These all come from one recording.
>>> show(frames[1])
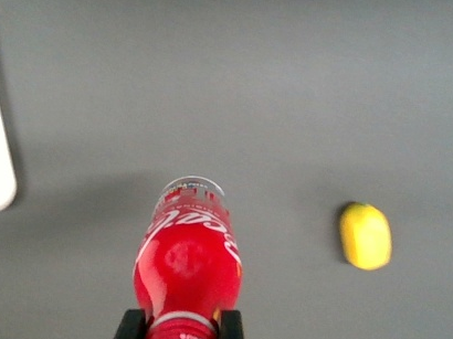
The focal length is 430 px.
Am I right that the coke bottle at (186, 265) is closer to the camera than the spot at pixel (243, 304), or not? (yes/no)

yes

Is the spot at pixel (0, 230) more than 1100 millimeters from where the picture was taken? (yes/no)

no

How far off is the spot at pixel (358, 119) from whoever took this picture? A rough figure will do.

~485 millimeters

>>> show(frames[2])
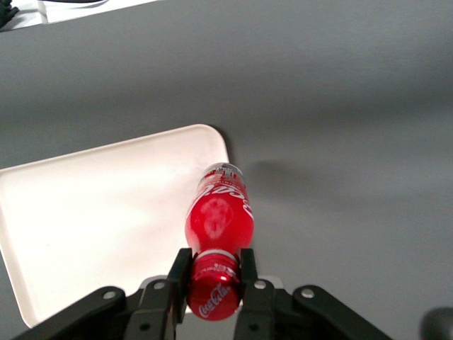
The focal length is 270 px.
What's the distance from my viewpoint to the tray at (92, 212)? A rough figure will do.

~400 millimeters

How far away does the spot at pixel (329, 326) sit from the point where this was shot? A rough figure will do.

~86 millimeters

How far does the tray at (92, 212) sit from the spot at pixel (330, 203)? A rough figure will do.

~341 millimeters

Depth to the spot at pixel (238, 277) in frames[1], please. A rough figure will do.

~188 millimeters

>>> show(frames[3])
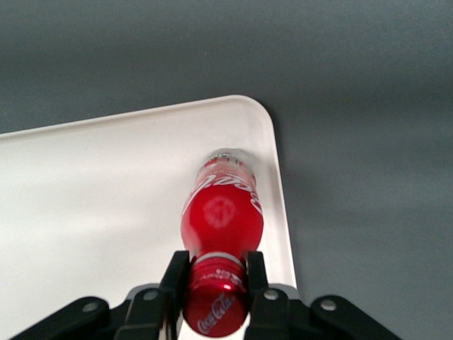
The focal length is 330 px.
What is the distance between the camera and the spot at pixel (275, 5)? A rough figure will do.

~290 millimeters

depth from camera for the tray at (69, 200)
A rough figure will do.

~325 millimeters

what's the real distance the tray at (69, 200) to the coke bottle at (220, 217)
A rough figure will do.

~214 millimeters

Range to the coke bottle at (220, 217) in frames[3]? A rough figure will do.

~174 millimeters

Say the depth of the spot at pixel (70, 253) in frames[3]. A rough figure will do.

~332 millimeters

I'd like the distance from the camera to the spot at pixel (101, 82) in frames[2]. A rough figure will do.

~376 millimeters

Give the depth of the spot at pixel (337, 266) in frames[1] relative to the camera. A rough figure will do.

~532 millimeters

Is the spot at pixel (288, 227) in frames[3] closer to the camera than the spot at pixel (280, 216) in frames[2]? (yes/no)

yes

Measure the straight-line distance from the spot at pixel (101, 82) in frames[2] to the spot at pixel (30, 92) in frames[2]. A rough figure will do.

~107 millimeters

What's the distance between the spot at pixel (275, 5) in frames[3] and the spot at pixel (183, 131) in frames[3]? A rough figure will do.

~143 millimeters

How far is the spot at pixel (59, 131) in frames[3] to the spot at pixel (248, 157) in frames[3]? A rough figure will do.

~184 millimeters

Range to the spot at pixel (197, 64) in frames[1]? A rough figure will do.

~447 millimeters

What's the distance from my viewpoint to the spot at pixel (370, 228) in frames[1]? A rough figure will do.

~477 millimeters

